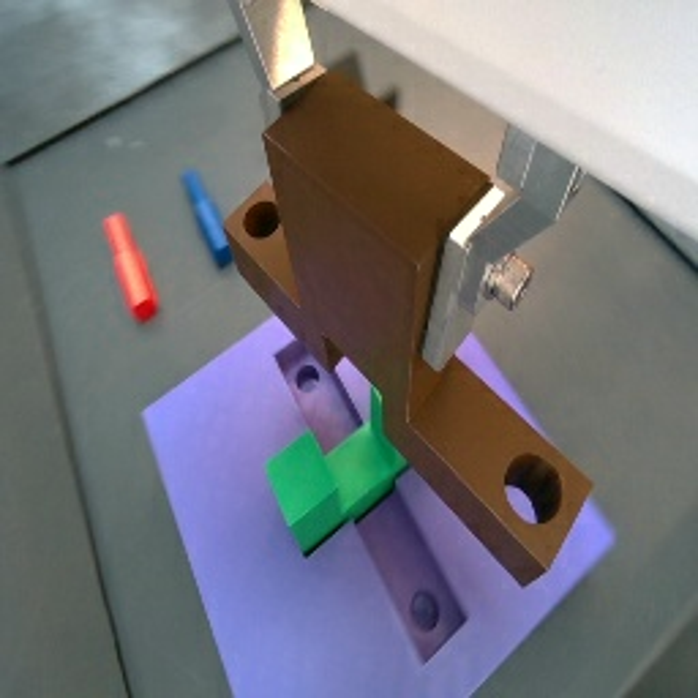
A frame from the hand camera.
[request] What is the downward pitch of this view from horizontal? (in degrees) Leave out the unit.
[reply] 60
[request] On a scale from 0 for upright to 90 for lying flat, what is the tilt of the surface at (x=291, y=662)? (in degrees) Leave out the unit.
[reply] 89
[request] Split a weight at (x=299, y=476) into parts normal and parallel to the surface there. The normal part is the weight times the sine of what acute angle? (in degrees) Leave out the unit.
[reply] 89
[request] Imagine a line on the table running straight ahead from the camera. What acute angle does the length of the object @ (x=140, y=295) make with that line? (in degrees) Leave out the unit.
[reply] 29
